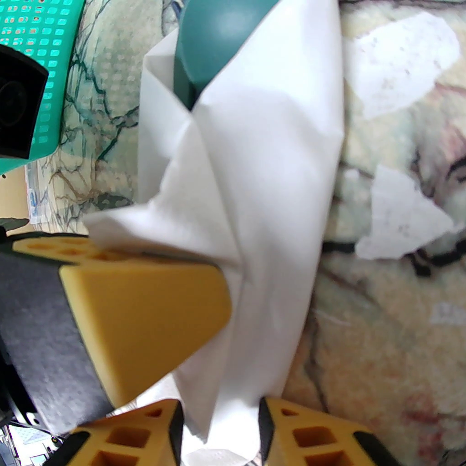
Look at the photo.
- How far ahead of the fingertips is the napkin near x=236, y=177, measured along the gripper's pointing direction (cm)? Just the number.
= 1.3
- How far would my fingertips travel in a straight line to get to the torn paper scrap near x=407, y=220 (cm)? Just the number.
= 7.2
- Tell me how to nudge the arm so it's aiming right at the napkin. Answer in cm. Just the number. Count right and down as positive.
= (0.1, -6.4)
